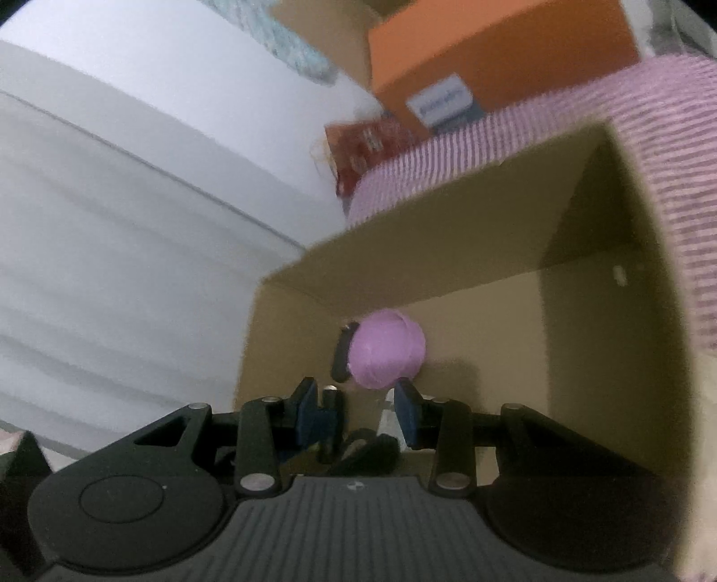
1. Which is closest to the camera between the white wall seen at column 134, row 223 and the point at column 470, row 132?
point at column 470, row 132
2. Say which is more distant from the camera: the lid seen at column 387, row 353 or the point at column 209, row 374.
point at column 209, row 374
3. Is it the case that the point at column 144, row 350 is closer to the camera than the point at column 493, row 61? Write 1 for yes and 0 for no.
0
4. what depth is the point at column 198, row 244 at
In inches, please.
39.3
5. Check which of the point at column 101, row 388 and the point at column 317, row 66 is farther from the camera.
point at column 317, row 66
6. How long would a straight line from the point at column 470, row 132 to the white wall seen at column 134, row 223 be (inches)?
38.4
